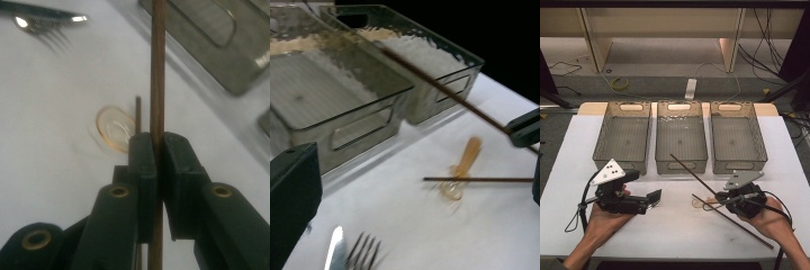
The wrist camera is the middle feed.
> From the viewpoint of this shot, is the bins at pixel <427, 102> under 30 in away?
yes
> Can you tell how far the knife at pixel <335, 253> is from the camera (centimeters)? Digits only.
20.5
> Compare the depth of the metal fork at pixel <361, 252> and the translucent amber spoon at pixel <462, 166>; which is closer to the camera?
metal fork
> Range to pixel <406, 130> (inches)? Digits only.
13.6
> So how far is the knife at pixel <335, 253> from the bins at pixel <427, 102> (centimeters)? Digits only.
21.6
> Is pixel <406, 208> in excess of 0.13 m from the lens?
yes
